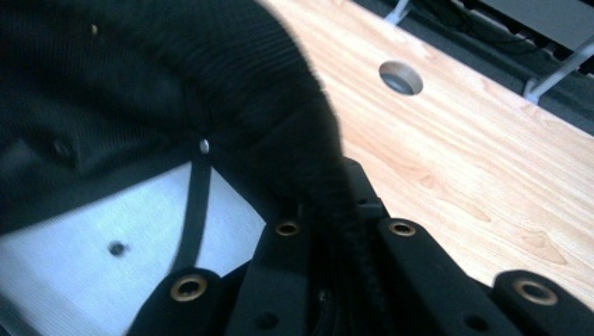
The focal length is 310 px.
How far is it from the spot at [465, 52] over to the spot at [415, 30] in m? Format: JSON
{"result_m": 0.285}
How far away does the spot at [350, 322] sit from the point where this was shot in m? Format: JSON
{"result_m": 0.068}
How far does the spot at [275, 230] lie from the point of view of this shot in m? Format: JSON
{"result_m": 0.076}
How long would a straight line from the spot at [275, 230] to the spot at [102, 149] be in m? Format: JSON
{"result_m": 0.155}
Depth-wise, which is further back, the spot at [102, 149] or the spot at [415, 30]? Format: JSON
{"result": "spot at [415, 30]"}
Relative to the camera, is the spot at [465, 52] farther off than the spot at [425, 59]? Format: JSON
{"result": true}
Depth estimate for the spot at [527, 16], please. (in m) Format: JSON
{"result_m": 1.285}
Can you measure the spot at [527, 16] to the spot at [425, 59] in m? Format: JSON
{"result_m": 1.357}
